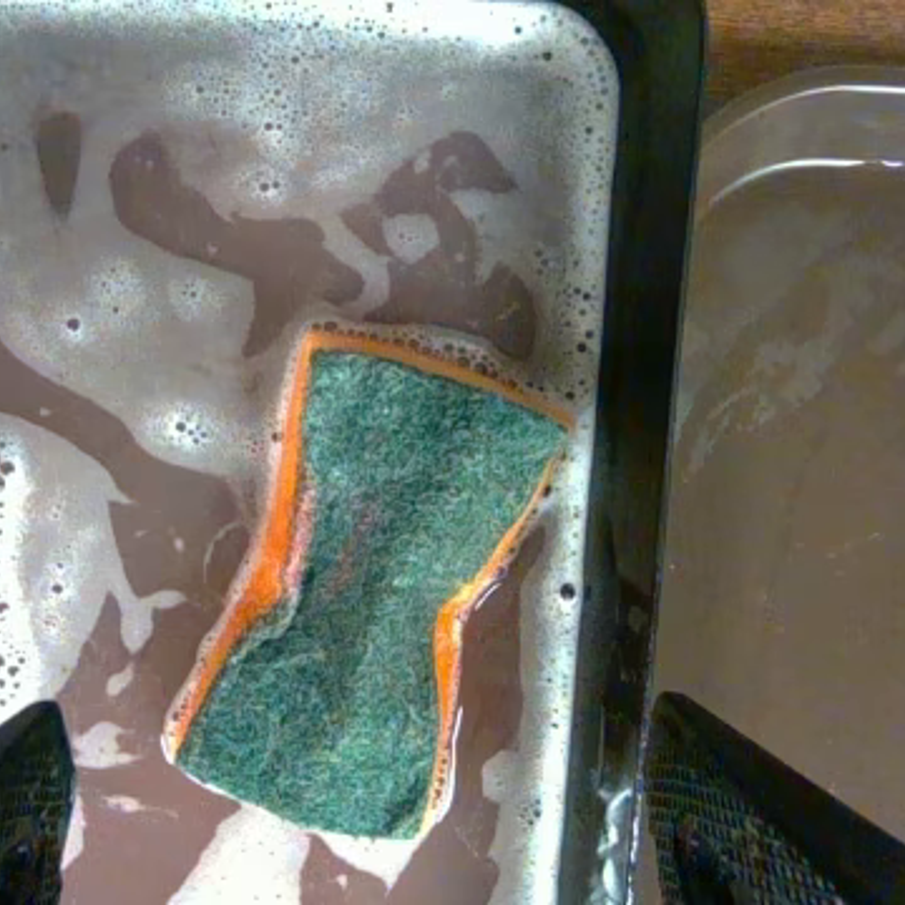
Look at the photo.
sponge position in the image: (363, 592)
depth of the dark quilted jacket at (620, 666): No dark quilted jacket in view
